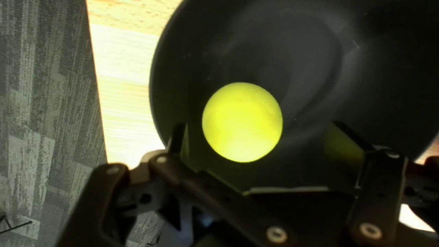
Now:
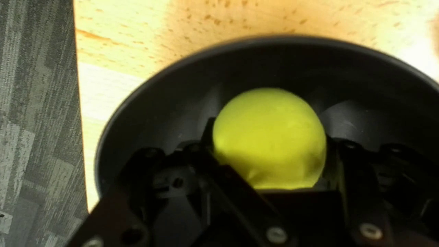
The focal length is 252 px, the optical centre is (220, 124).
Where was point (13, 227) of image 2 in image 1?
[42, 233]
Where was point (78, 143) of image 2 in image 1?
[95, 146]
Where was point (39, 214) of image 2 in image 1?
[65, 218]
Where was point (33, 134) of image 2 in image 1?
[53, 141]
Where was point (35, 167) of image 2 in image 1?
[57, 172]
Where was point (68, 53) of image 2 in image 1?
[79, 59]
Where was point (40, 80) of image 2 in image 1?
[56, 87]
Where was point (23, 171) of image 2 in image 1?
[47, 177]
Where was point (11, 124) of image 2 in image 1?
[33, 132]
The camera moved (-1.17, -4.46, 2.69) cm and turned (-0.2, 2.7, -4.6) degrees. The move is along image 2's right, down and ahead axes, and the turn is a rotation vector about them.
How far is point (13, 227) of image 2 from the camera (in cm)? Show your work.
In image 1: (42, 233)
Lens distortion: small
Corrected for the turn = (42, 233) rotated by (0.2, -2.7, 4.6) degrees = (15, 220)
Disparity in y = 220 - 227 = -7 px, too small to triangulate
Estimated depth ~ 184.1 cm
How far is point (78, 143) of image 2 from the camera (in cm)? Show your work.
In image 1: (95, 146)
Lens distortion: small
Corrected for the turn = (95, 146) rotated by (0.2, -2.7, 4.6) degrees = (79, 135)
Disparity in y = 135 - 143 = -8 px, too small to triangulate
Estimated depth ~ 132.7 cm
